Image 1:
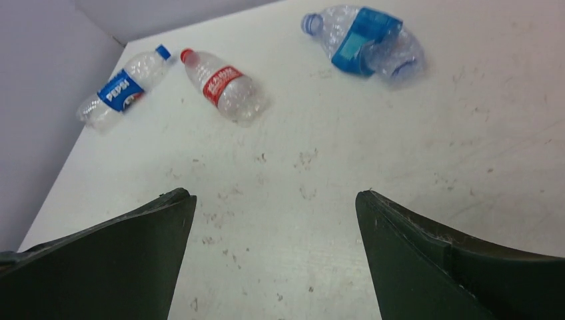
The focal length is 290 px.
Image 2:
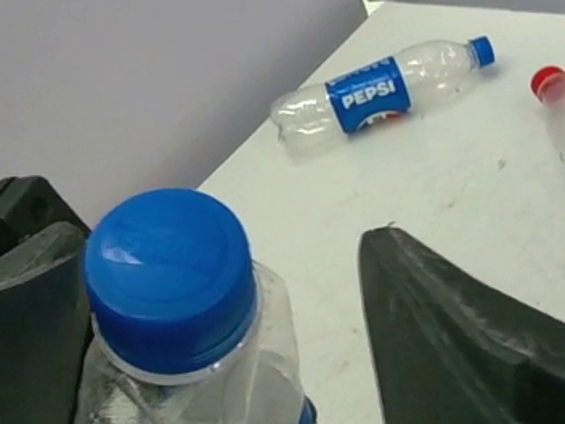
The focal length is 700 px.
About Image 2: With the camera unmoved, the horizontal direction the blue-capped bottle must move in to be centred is left.
